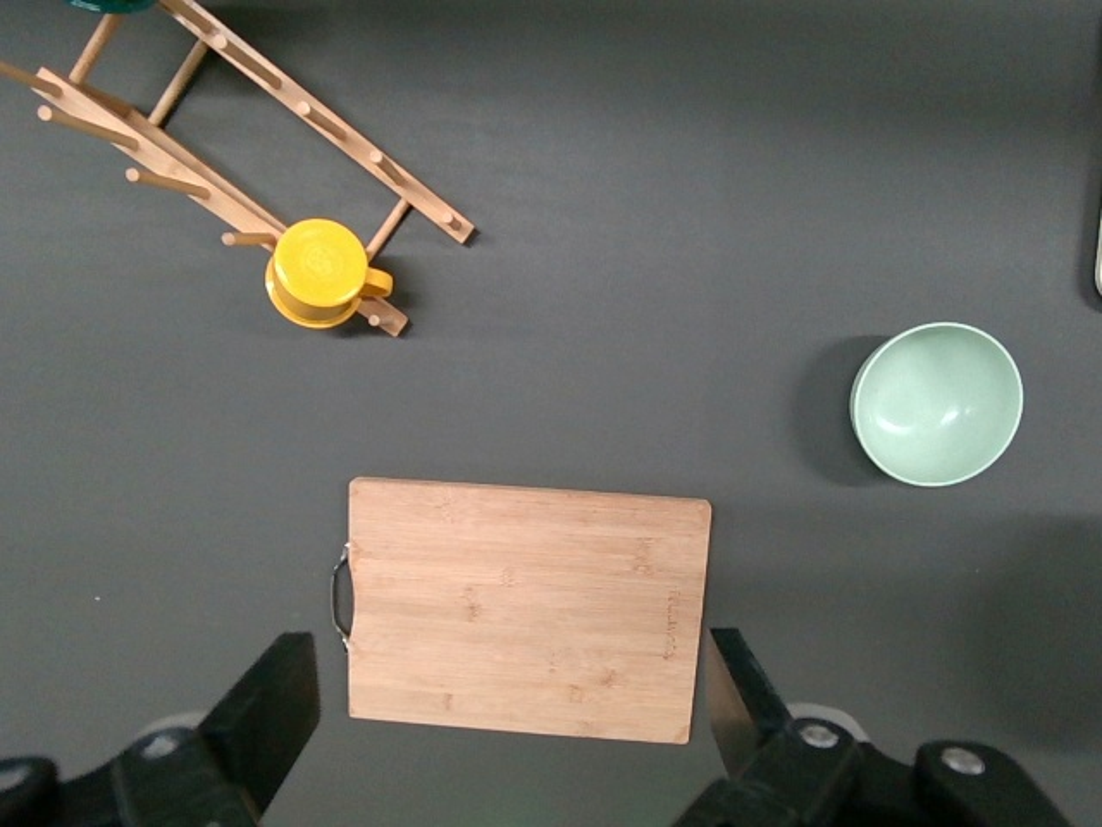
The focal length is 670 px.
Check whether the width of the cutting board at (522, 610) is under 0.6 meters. Yes.
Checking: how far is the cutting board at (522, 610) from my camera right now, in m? I'd say 0.622 meters.
